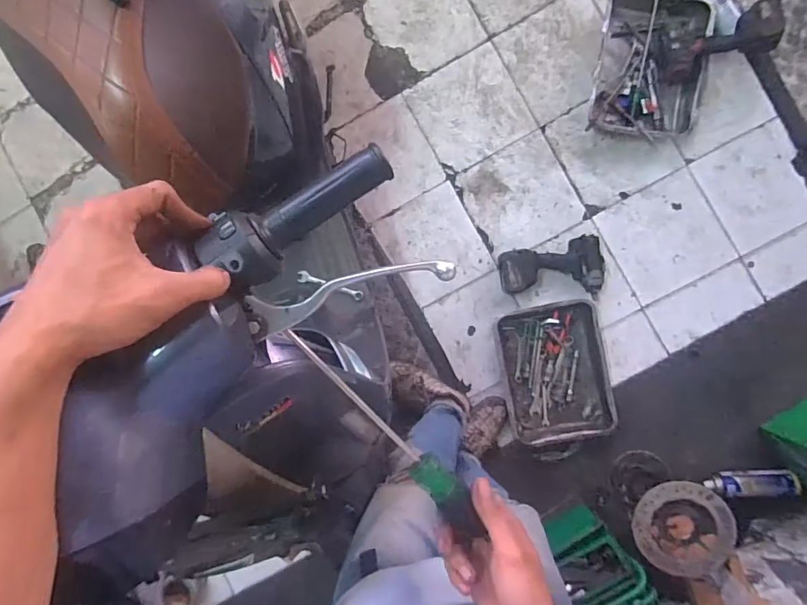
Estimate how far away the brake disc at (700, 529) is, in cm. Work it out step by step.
Edge pixels: (631, 529), (737, 529)
Real size ≈ 24.9 cm
Apparent size = 737 - 631 = 106 px
Focal length ≈ 460 px
Distance from the camera = focal length · real size / apparent size = 460 · 24.9 / 106 = 108.1 cm
